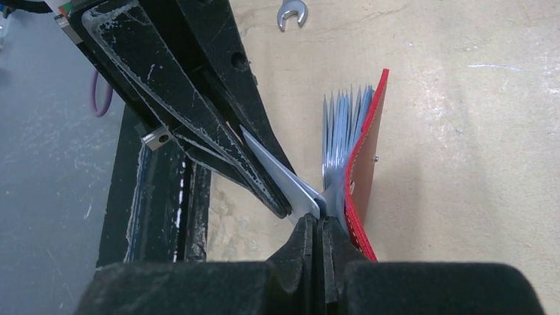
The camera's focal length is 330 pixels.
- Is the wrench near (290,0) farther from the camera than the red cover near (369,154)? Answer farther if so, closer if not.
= farther
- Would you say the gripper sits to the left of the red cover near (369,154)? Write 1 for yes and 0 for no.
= 1
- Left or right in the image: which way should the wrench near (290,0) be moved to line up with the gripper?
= right
